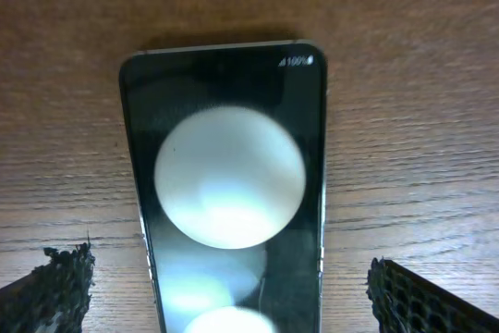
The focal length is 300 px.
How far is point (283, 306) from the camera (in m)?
0.131
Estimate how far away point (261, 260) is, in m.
0.124
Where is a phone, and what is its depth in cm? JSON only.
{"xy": [224, 102], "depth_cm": 10.3}
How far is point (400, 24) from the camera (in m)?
0.101
